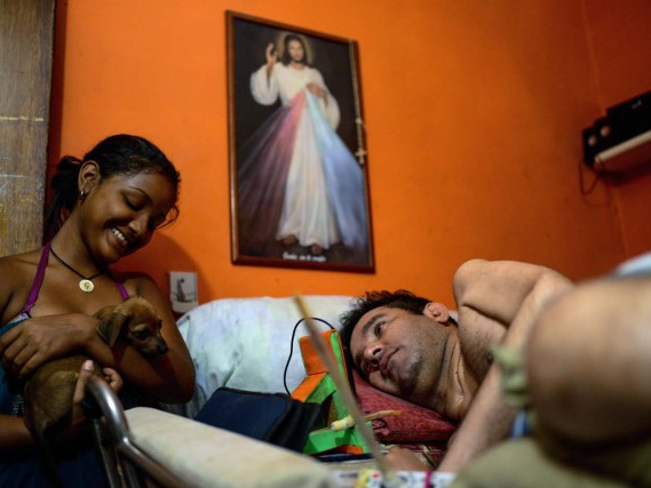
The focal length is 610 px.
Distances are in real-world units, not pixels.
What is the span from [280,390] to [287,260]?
58cm

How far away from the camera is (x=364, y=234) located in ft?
7.41

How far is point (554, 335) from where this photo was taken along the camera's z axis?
1.62 ft

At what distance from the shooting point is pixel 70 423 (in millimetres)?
1157

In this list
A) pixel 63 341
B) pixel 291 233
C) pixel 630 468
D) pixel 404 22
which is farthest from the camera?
pixel 404 22

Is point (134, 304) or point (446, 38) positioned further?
point (446, 38)

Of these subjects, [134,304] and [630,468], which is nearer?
[630,468]

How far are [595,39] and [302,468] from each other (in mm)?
3185

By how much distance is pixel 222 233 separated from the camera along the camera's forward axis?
80.1 inches

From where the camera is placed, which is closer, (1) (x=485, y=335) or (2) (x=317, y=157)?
(1) (x=485, y=335)

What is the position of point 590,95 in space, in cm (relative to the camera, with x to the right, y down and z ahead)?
(134, -75, 307)

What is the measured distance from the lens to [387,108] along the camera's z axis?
8.20 feet

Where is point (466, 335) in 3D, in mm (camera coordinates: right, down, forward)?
(301, 196, 1304)

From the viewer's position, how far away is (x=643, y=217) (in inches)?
112

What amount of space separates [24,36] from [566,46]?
8.24ft

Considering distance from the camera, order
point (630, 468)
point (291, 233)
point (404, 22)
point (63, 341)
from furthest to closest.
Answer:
point (404, 22) → point (291, 233) → point (63, 341) → point (630, 468)

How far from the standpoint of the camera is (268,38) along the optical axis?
2265 millimetres

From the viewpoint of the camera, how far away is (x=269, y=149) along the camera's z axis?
7.06ft

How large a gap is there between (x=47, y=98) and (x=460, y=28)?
186cm

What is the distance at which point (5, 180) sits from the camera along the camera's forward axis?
1.65 m

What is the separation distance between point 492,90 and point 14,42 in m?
1.97

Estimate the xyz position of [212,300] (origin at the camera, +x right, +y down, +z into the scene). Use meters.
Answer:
(-0.37, 0.18, 1.98)

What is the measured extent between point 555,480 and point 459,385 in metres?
1.01
